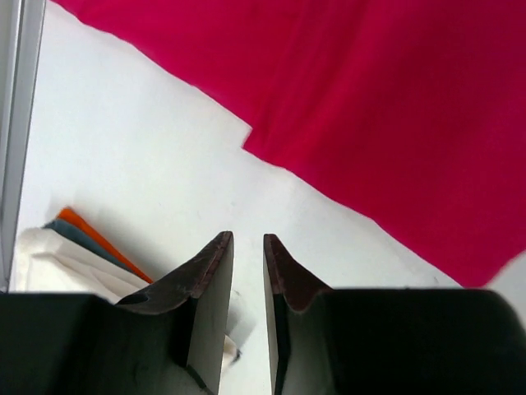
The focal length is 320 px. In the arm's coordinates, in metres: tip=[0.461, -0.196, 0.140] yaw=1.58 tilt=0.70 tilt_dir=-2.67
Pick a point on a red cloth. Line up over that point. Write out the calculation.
Red cloth: pixel (389, 102)
Where the gripper would land: (303, 188)
Gap right in the picture ≈ 0.056 m
Gap up in the picture ≈ 0.063 m
Picture right, in the arm's axes = (cos(yaw), sin(yaw)) = (cos(1.58), sin(1.58)) = (-0.009, 1.000)
Picture up, in the arm's axes = (-sin(yaw), cos(yaw)) = (-1.000, -0.009)
Move = gap right × picture right + gap up × picture up = 0.056 × (-0.009, 1.000) + 0.063 × (-1.000, -0.009) = (-0.064, 0.055) m
New position = tip + move = (0.461, -0.196) + (-0.064, 0.055) = (0.397, -0.141) m
Length of the move = √((-0.064)² + 0.055²) = 0.084 m
Lined up to begin with (within 0.02 m)? 0.084 ≥ 0.02, so no
